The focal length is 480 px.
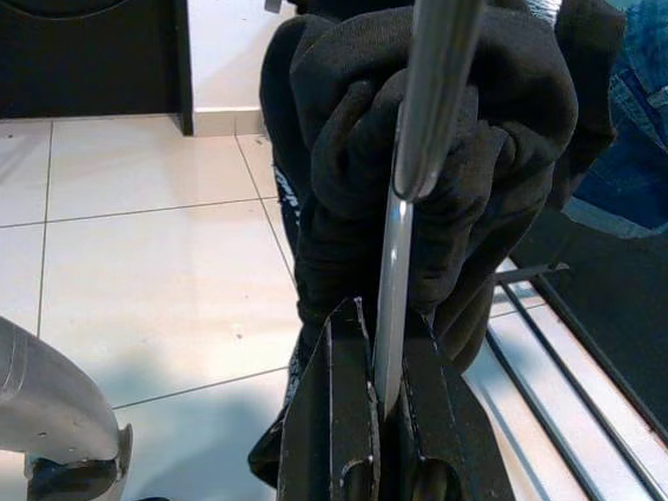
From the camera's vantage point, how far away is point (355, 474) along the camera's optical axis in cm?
6.3

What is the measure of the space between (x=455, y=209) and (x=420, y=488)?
4.9 cm

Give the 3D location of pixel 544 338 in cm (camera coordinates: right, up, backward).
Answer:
(49.3, -20.7, -112.5)

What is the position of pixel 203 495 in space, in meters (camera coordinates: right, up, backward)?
(-0.214, -0.401, -0.787)

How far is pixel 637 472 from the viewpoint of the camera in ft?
3.002

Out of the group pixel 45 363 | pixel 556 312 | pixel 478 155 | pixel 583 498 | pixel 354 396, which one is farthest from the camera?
pixel 556 312

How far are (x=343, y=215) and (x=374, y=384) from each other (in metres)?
0.037

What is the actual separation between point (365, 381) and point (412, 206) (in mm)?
30

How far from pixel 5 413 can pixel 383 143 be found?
0.389 meters

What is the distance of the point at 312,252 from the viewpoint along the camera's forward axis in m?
0.112

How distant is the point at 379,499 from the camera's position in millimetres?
69

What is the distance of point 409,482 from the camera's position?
0.219 feet

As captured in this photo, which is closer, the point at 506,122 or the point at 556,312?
the point at 506,122

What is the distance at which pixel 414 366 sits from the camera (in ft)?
0.251

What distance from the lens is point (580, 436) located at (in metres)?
0.965

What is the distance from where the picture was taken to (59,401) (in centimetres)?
38.8

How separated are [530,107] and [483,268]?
4.9cm

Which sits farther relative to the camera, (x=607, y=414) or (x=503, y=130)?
(x=607, y=414)

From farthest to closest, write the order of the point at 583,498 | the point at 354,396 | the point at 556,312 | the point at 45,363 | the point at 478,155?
1. the point at 556,312
2. the point at 583,498
3. the point at 45,363
4. the point at 478,155
5. the point at 354,396

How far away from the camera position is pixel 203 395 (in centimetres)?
90.6

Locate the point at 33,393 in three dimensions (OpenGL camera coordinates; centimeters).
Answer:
(-22.8, -10.8, -36.4)

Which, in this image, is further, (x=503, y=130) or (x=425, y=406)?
(x=503, y=130)

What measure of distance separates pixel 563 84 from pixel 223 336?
3.154 ft
